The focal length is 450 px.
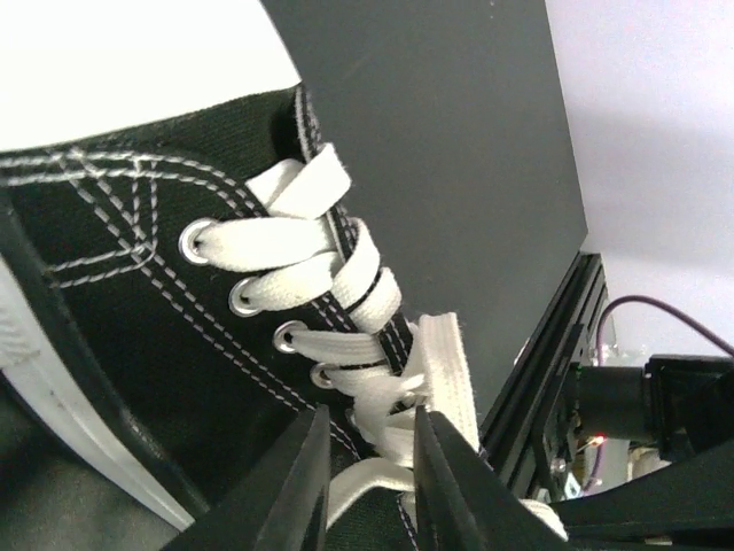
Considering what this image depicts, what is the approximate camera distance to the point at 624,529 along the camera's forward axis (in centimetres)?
11.9

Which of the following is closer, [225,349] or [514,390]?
[225,349]

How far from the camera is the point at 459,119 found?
293 millimetres

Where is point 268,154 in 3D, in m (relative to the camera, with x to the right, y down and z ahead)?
(-0.022, -0.028, 0.100)

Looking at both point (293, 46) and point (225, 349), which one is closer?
point (225, 349)

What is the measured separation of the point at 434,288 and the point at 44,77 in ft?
0.646

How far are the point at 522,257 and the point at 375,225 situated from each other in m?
0.207

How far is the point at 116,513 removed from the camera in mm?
106

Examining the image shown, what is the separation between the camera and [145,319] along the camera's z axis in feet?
0.283

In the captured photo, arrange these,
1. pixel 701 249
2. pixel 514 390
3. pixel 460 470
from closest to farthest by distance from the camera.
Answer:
pixel 460 470
pixel 514 390
pixel 701 249

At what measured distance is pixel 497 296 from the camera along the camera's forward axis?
1.042 ft

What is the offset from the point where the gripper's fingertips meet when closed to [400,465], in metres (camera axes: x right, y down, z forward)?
(0.008, 0.013, 0.017)

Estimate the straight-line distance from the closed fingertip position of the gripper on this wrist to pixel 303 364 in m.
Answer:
0.028

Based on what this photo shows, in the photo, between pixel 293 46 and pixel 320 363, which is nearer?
pixel 320 363

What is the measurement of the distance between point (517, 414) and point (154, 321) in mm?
301

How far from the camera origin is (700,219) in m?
0.563

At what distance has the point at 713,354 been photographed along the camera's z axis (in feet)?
2.039

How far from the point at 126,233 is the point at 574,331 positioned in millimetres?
456

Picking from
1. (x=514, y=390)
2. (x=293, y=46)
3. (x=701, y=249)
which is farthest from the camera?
(x=701, y=249)

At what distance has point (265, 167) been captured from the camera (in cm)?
10.0

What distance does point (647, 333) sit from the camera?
0.656m

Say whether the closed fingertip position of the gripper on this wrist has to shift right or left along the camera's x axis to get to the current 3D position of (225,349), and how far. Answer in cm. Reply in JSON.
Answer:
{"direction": "left", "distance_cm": 3.2}

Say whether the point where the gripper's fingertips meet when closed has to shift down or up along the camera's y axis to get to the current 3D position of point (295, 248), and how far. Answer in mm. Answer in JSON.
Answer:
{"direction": "up", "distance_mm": 40}

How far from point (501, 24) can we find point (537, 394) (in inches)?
12.29

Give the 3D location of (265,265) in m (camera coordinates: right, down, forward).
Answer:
(-0.021, -0.003, 0.095)

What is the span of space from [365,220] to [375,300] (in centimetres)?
9.4

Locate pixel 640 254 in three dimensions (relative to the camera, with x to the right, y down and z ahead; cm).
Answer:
(37.1, -3.4, 60.9)
